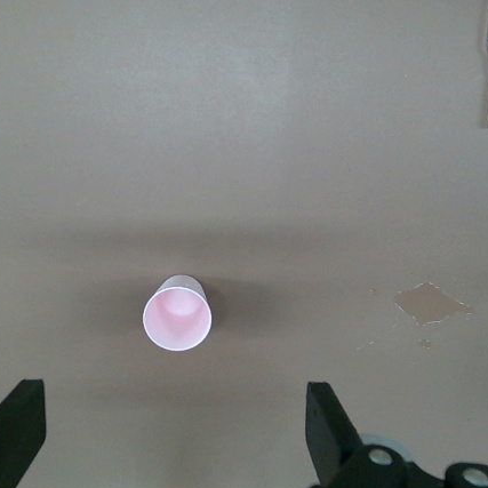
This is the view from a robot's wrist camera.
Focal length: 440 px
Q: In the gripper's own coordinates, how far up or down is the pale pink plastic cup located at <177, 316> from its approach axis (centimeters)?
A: 9.1 down
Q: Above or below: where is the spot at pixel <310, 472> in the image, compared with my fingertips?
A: below
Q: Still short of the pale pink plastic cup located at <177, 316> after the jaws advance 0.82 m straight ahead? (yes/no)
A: no
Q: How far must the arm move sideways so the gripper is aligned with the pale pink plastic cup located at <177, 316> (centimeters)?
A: 2.7 left
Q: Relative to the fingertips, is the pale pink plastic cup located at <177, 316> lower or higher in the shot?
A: higher
